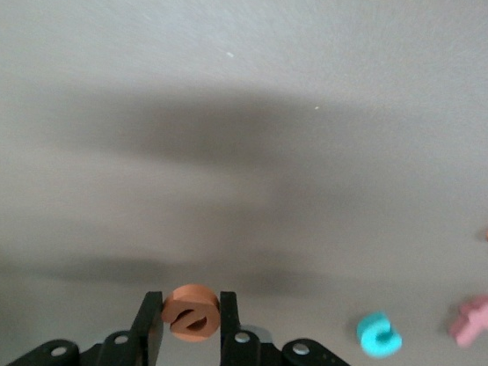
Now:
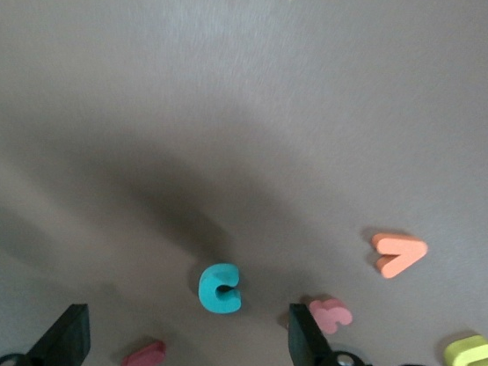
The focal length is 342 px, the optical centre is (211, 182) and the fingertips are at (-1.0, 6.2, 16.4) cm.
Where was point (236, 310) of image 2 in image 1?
[397, 349]
